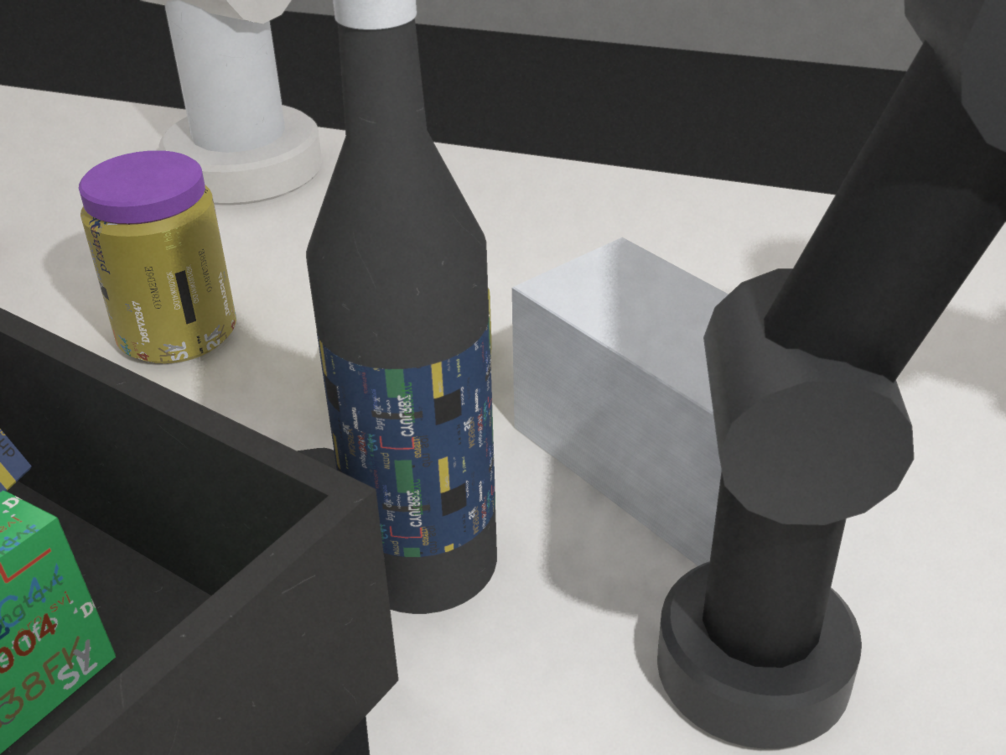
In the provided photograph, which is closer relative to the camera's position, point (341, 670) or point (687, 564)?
point (341, 670)

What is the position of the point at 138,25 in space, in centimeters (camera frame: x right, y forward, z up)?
(-115.1, 352.5, 111.1)

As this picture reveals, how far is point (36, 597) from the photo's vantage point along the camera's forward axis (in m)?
0.479

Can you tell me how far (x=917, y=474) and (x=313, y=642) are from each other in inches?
14.16

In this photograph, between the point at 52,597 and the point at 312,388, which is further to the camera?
the point at 312,388

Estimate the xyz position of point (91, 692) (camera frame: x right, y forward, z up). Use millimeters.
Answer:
(-189, 513, -145)

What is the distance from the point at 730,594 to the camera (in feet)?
1.521

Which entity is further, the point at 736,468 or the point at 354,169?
the point at 354,169

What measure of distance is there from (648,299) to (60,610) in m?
0.323

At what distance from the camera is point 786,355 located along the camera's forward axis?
0.388m

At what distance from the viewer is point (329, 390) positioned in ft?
1.610

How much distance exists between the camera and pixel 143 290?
2.246ft

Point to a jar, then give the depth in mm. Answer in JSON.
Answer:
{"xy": [158, 255], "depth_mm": 672}

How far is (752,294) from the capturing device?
0.426 meters

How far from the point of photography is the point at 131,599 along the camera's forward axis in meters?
0.558

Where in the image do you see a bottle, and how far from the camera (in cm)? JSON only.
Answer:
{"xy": [406, 322], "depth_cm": 44.8}

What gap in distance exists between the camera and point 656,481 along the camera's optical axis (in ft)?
1.871

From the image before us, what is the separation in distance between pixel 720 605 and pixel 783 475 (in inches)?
3.84

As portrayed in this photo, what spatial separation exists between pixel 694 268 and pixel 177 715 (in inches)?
20.73
